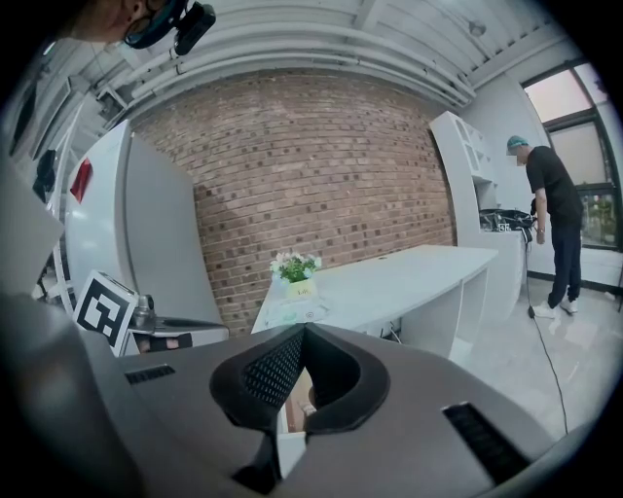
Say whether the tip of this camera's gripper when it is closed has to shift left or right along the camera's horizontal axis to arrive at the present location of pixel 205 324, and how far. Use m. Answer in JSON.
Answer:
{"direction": "left", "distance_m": 0.140}

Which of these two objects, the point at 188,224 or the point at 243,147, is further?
the point at 243,147

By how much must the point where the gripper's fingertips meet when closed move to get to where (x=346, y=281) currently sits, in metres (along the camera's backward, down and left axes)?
(-0.550, 0.092, -0.167)

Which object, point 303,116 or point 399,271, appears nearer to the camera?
point 399,271

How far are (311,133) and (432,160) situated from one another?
45.58 inches

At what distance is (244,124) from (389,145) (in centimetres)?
109.7

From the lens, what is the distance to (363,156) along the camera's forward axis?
0.925 metres

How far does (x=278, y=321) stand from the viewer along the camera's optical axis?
361 mm

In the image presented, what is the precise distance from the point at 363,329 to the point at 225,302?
2.891ft

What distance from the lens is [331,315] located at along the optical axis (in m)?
0.401

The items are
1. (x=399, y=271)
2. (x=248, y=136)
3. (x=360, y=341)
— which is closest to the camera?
(x=360, y=341)

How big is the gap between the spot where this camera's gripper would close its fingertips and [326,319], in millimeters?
315

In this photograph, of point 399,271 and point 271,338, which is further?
point 399,271

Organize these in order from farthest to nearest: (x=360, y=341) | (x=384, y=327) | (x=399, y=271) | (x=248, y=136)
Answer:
1. (x=384, y=327)
2. (x=248, y=136)
3. (x=399, y=271)
4. (x=360, y=341)

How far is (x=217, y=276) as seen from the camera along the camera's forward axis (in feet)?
2.754

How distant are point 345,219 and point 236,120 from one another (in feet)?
3.407

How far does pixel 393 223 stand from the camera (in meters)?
1.001

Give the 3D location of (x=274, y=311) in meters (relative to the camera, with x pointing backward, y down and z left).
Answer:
(-0.397, 0.177, 0.106)

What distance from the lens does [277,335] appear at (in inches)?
3.39

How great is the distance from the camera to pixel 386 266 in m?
0.741

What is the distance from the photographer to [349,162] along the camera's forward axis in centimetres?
91.4

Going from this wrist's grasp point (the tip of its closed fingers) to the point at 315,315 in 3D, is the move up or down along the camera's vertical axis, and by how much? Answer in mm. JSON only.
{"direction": "down", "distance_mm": 123}

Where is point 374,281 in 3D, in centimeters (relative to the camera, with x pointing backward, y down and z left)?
(-57.9, 13.2, -26.3)

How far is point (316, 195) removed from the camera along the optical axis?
0.898 metres

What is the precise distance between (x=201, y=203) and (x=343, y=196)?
91.1 centimetres

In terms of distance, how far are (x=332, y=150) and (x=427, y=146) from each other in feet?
3.372

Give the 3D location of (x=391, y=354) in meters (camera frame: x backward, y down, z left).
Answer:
(-0.059, 0.052, -0.040)
